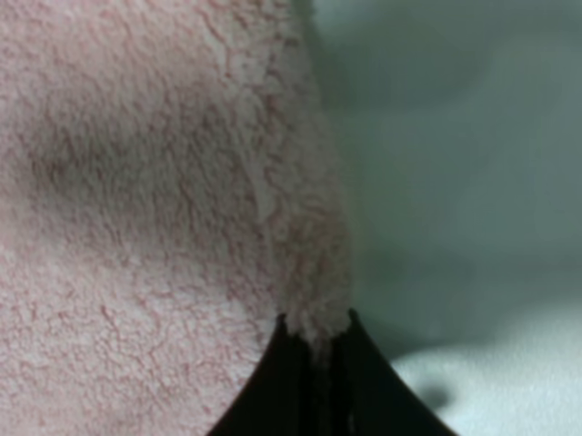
Need depth of the point at [228, 360] from the camera. (in inches) Roughly is fine.

4

Next, the distance between the point at [186, 352] and the point at [536, 121]. (in inches) Roughly is fine.

3

What distance is there between the point at [158, 51] and the point at [35, 325] in inches? Roughly is fine.

3

